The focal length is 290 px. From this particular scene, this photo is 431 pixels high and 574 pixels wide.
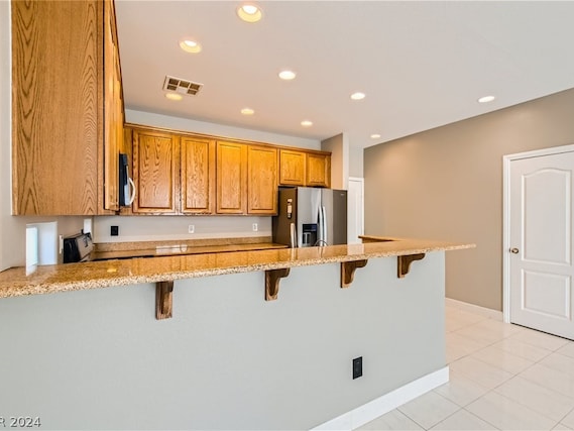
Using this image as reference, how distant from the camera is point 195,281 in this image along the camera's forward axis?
138 cm

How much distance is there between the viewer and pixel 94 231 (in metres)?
3.66

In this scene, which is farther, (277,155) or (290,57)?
(277,155)

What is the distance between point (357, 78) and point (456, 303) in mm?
3336

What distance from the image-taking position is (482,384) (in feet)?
7.33

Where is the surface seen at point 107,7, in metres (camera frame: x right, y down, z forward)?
(-0.87, -1.01, 1.47)

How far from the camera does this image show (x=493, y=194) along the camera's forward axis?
3.61 meters

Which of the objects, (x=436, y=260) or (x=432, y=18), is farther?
(x=436, y=260)

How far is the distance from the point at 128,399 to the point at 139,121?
344 cm

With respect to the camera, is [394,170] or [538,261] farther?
[394,170]

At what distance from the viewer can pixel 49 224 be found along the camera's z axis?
61.6 inches

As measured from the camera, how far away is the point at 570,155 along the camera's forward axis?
116 inches

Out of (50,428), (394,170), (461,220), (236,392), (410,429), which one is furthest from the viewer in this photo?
(394,170)

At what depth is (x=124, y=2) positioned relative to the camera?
186cm

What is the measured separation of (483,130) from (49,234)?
4.50m

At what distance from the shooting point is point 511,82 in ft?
9.17

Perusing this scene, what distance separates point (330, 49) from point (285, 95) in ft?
3.14

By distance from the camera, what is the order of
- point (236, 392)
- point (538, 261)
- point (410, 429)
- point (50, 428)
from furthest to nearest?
point (538, 261)
point (410, 429)
point (236, 392)
point (50, 428)

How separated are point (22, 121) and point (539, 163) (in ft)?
14.4

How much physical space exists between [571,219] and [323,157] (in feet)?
10.4

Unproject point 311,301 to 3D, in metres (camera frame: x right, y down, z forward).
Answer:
(0.14, 0.50, 1.69)

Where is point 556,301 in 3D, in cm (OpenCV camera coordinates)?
(295, 94, 308)

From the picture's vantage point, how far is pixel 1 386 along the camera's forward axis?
1.06 meters
